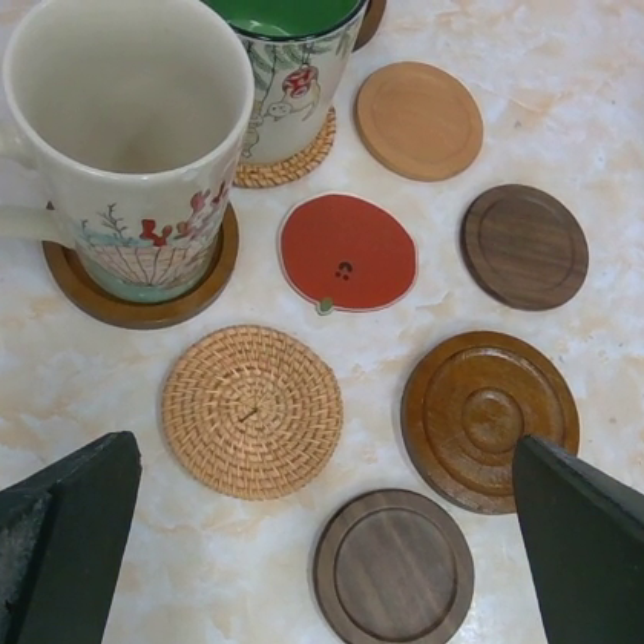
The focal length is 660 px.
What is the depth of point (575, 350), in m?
0.43
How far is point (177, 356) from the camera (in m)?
0.37
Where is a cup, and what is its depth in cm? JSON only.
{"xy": [126, 72], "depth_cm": 29.1}
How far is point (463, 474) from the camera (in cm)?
37.8
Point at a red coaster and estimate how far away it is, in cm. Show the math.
Position in the image: (348, 253)
Opposite edges: (281, 257), (414, 248)
Size in the image = √((414 - 281)² + (257 - 248)²) = 133 px
True size ≈ 8.5 cm
Depth = focal length · true size / size in the image = 660 · 8.5 / 133 = 42.2 cm
